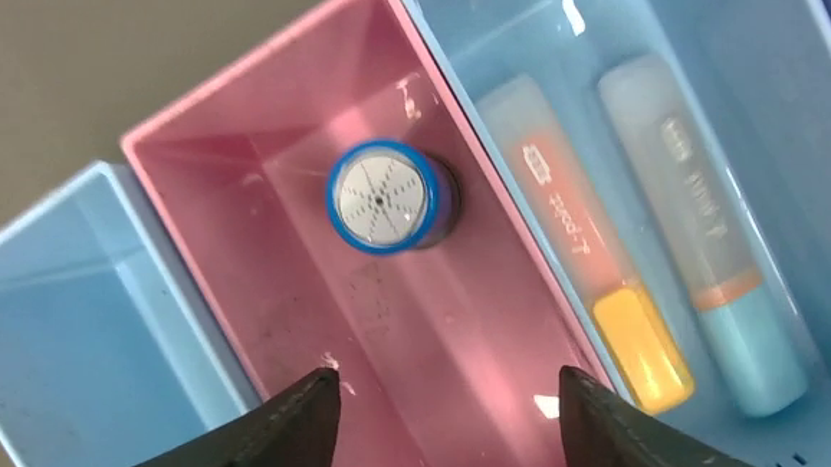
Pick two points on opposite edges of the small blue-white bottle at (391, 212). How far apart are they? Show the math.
True size ≈ 2.6 cm
Edge pixels: (391, 141), (391, 253)
Size in pixels = 253 - 141 = 112 px
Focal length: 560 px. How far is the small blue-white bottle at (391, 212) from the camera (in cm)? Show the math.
Depth = focal length * true size / size in pixels = 560 * 2.6 / 112 = 13.0 cm
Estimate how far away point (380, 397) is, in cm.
19.7
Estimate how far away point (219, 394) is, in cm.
21.0
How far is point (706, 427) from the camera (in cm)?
19.5
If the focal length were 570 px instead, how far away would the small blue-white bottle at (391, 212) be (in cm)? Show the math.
Depth = focal length * true size / size in pixels = 570 * 2.6 / 112 = 13.2 cm
